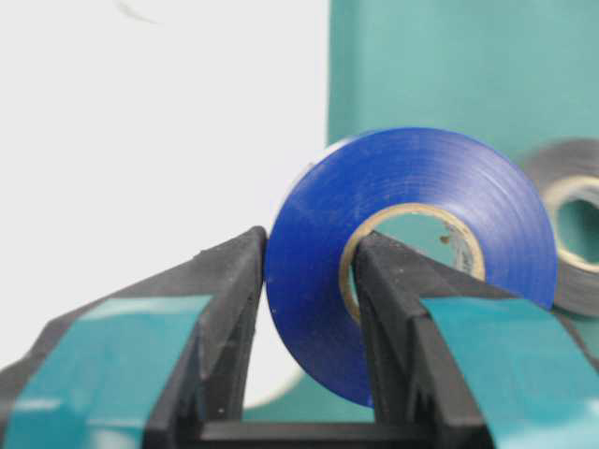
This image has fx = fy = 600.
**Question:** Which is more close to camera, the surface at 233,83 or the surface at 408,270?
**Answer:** I'd say the surface at 408,270.

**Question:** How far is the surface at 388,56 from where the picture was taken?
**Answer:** Maybe 272 mm.

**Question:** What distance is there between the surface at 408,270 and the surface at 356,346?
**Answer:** Somewhere around 39 mm.

